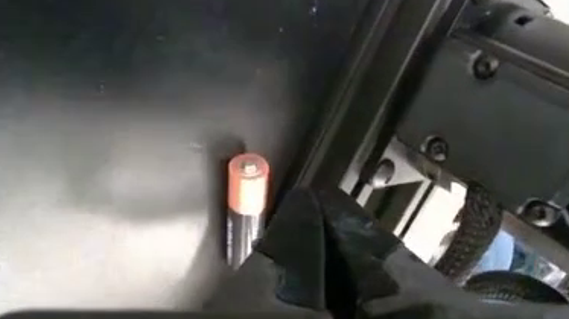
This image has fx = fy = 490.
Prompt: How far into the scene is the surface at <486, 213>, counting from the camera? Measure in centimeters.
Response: 11.3 centimeters

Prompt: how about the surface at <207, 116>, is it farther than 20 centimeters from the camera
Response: no

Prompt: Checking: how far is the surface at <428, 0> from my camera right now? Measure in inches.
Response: 4.8 inches

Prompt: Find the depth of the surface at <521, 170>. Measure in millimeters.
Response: 106 millimeters

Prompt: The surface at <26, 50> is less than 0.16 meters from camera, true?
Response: yes

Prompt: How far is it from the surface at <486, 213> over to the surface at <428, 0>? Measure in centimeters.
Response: 5.3 centimeters

